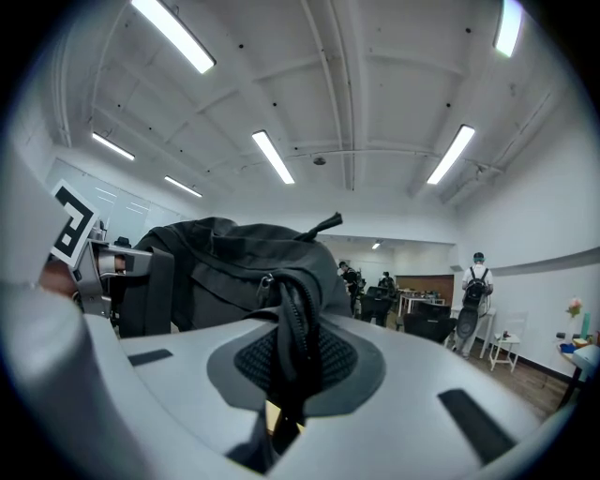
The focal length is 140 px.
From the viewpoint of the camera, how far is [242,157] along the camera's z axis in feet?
10.433

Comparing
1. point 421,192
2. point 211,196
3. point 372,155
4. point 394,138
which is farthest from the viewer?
point 211,196

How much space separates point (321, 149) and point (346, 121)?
0.853 meters

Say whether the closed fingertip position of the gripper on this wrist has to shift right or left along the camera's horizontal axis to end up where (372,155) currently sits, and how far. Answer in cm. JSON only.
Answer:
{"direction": "right", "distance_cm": 145.3}

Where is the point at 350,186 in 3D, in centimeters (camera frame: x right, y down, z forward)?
(127.7, -148.1, 354.5)

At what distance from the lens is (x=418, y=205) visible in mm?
3028

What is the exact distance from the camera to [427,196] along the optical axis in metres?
2.995

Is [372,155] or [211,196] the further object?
[211,196]

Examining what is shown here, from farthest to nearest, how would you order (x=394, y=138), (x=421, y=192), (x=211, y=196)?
1. (x=211, y=196)
2. (x=421, y=192)
3. (x=394, y=138)

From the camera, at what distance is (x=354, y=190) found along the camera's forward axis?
11.838 feet

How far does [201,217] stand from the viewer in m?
4.912

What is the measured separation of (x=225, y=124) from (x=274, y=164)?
1557 millimetres

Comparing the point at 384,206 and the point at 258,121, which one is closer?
the point at 258,121

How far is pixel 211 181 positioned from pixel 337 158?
163.99 inches

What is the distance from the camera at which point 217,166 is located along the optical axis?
3571 millimetres

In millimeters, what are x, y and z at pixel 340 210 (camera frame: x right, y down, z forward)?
(1006, -810, 3601)

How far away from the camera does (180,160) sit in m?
3.009

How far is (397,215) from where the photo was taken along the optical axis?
10.361 feet

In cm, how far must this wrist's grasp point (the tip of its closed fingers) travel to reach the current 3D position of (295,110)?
286.1

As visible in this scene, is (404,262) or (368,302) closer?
(368,302)

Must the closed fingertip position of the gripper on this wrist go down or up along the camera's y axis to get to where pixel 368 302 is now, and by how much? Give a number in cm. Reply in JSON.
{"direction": "down", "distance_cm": 92.8}

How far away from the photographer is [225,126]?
2229 mm

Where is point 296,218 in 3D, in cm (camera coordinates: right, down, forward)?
(-16.2, -62.4, 390.7)

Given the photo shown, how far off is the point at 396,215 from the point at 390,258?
9.548 ft

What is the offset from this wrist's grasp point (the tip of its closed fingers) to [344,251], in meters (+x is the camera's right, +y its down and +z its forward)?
(1.833, 0.405, 5.886)

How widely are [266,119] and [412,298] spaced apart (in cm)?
568.7

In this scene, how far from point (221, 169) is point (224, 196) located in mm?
1493
